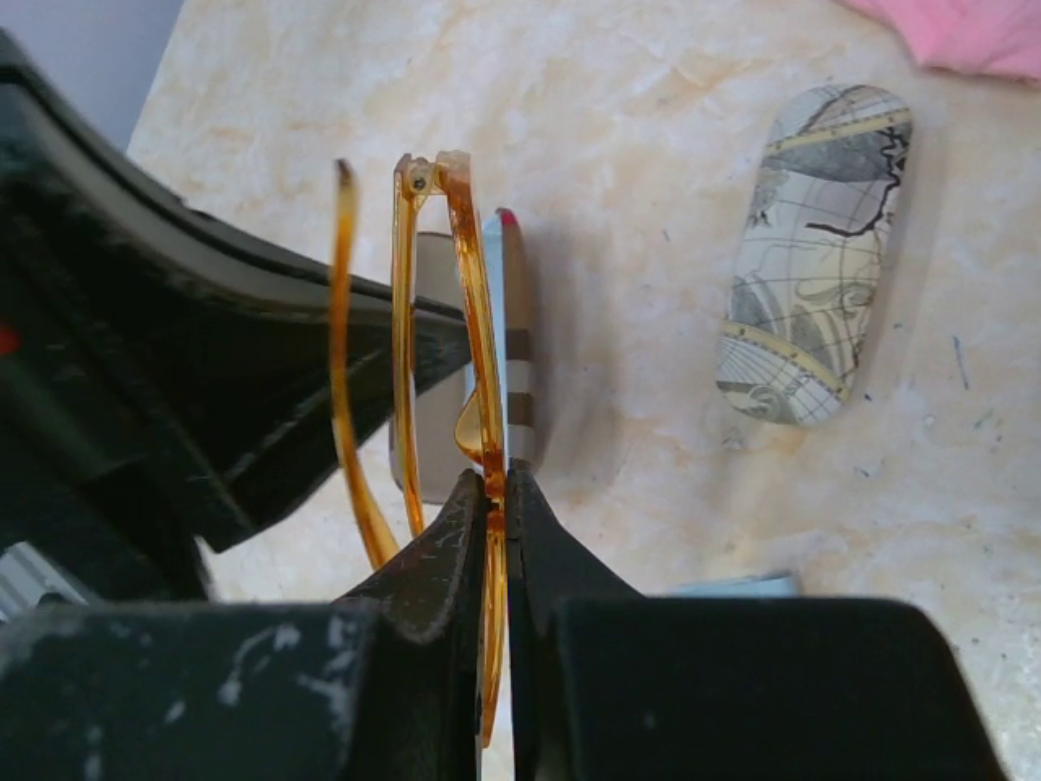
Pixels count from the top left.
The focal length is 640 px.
How long is the grey map-patterned case at pixel (822, 210), as best you can tell? Round it.
=> About 16 cm
the depth at the pale cloth at pixel (966, 36)? Round it.
=> About 28 cm
Can you estimate how far the pale cloth at pixel (966, 36) is from the grey map-patterned case at pixel (822, 210)? Round it.
=> About 10 cm
Am I right that the grey map-patterned case at pixel (822, 210) is wider than 10 cm?
=> No
